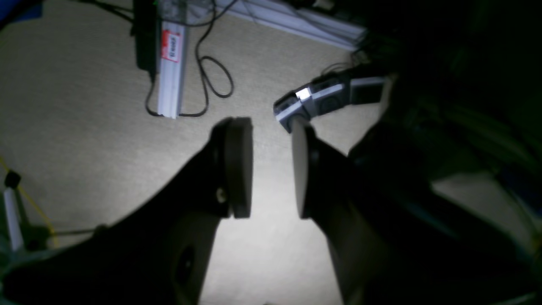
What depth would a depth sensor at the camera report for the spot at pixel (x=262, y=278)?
17.4 inches
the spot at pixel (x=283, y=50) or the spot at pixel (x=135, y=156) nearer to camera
The spot at pixel (x=283, y=50)
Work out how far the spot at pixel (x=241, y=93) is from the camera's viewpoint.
13.1 inches
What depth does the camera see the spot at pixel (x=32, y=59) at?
12.0 inches
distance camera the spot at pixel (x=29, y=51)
11.8 inches
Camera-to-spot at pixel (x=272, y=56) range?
12.3 inches
